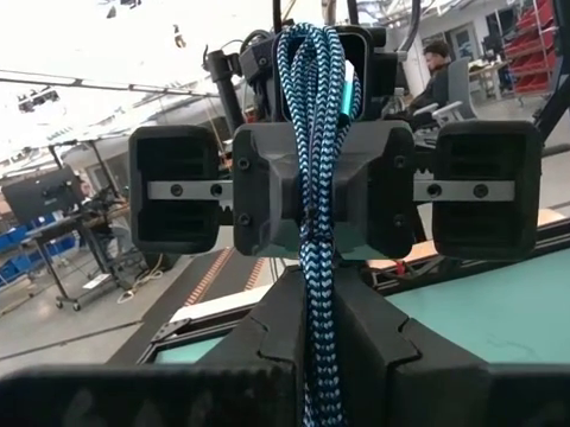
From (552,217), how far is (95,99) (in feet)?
17.156

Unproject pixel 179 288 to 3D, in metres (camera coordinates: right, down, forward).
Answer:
(-0.935, 0.670, 3.399)

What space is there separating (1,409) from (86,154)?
17.557 feet

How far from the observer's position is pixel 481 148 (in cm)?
17.9

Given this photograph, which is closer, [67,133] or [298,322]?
[298,322]

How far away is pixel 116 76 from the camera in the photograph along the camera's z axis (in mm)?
4453

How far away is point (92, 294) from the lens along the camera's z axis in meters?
4.053

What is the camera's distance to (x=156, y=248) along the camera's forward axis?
19.8cm

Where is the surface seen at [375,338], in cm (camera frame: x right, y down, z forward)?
(1.6, 2.2, 6.6)

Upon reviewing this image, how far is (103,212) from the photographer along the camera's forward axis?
13.194 ft

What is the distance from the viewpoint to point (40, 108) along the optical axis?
459.1 centimetres

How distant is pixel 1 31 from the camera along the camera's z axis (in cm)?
349.5

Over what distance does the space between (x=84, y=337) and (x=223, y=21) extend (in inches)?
143.65

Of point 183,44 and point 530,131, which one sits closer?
point 530,131

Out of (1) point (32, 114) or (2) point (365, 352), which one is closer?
(2) point (365, 352)

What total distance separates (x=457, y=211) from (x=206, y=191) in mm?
122

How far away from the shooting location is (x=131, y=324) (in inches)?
119.52

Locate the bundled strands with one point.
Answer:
(314, 344)
